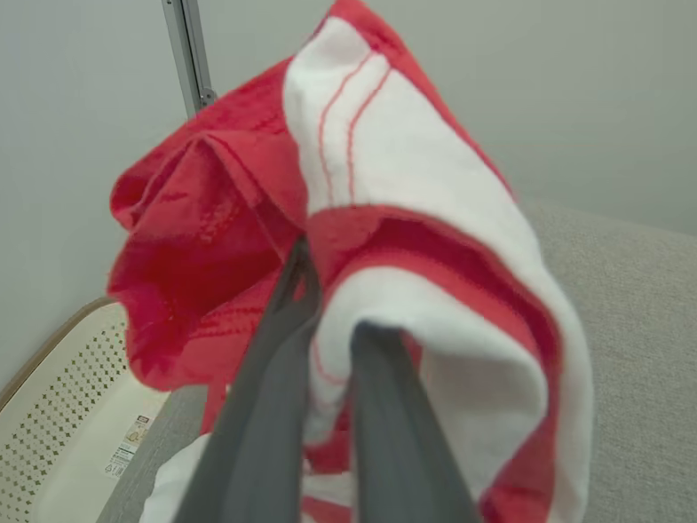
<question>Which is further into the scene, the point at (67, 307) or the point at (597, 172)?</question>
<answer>The point at (597, 172).</answer>
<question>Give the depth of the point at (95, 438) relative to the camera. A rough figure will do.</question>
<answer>55cm.</answer>
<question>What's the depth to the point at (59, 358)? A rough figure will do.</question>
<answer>52cm.</answer>
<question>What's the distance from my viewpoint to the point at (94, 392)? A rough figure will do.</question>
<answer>56cm.</answer>
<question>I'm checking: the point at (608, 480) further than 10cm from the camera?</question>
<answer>Yes.</answer>
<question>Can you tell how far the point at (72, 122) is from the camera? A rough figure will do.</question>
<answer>46cm.</answer>
